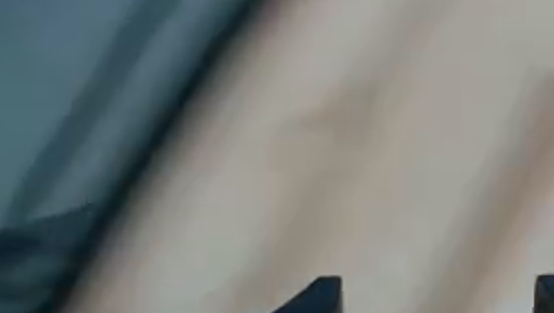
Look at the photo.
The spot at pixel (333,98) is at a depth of 0.39 m.
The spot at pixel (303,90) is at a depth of 0.41 m.
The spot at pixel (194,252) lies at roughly 0.39 m from the camera.
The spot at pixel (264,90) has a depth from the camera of 0.42 m.
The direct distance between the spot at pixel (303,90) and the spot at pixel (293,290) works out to 0.13 m.
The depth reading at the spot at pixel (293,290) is 0.34 m.
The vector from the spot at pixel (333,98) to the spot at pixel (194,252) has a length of 0.12 m.
